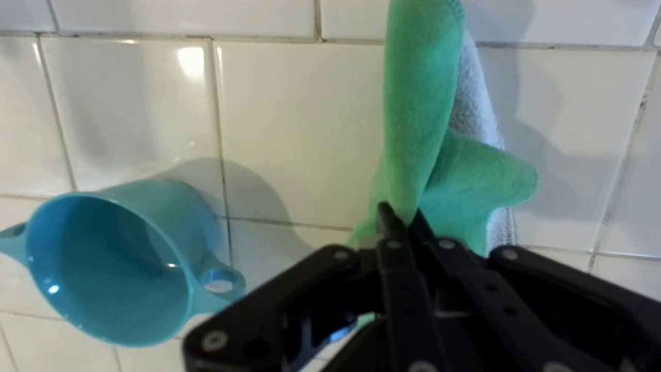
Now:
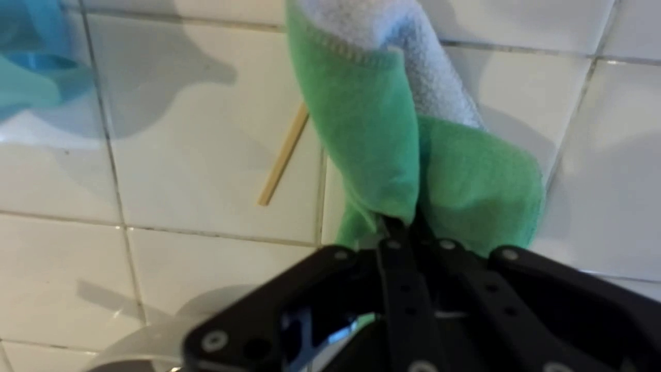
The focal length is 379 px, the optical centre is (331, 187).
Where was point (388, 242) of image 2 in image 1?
on the gripper
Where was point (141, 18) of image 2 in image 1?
[264, 221]
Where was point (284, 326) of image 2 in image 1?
on the gripper
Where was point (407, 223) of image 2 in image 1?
on the gripper
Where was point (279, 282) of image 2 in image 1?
on the gripper
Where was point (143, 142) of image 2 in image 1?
hidden
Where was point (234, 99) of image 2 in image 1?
hidden
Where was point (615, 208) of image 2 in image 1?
hidden
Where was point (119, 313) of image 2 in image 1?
out of view
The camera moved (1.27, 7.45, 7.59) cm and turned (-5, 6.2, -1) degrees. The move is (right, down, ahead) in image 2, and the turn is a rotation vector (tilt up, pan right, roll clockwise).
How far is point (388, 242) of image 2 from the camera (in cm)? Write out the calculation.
Same point in image 1: it moves with the camera, so can't triangulate
Depth by eye ≈ 13.0 cm
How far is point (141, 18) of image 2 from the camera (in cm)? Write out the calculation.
Same point in image 1: (264, 221)
Lens distortion: small
Without the rotation = (264, 221) rotated by (5, -6.2, 1) degrees = (221, 187)
Disparity in y = 187 − 18 = 169 px
Pixels from centre = 187 − 187 = 0 px
Depth = (focal length × move down − pixels from centre × move ahead) / disparity = (379 × 7.45 − 0 × 7.59) / 169 = (2823.55 − 0) / 169 = 2823.55 / 169 = 16.7 cm
